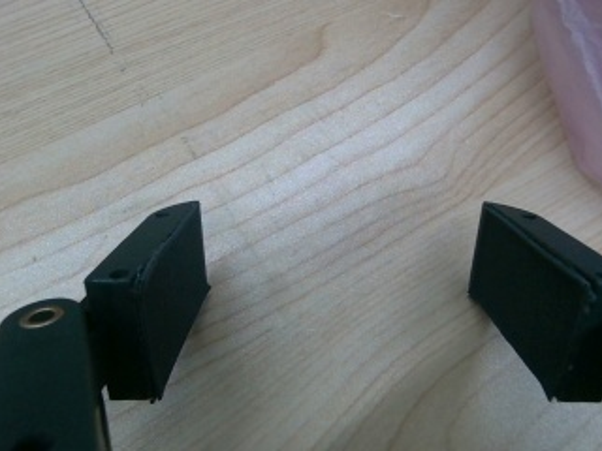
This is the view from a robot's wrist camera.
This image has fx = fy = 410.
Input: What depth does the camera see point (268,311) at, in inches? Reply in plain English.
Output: The distance from the camera to point (268,311) is 4.1 in.
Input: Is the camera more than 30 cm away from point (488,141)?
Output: Nope
